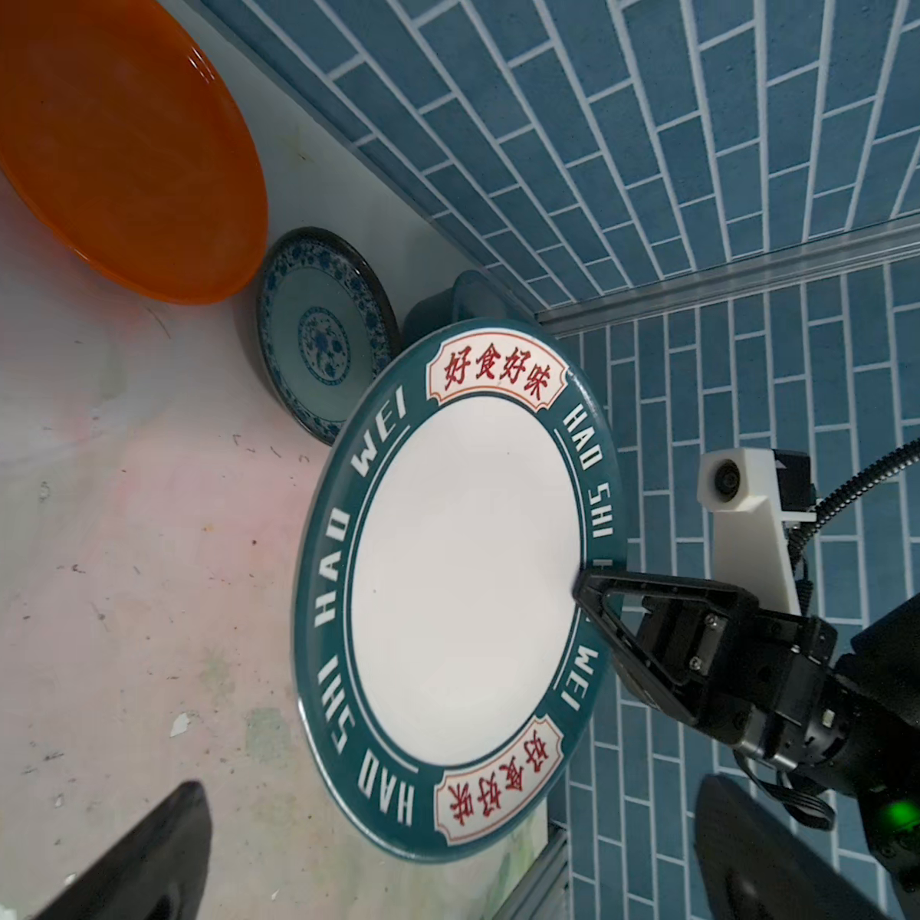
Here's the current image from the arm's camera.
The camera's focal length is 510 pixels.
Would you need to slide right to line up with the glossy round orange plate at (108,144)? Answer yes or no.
no
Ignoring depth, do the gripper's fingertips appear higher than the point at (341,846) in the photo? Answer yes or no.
yes
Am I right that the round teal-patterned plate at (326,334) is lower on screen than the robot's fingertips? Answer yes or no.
no
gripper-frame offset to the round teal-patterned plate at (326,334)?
3.5 inches to the left, 0.7 inches up, 13.6 inches forward
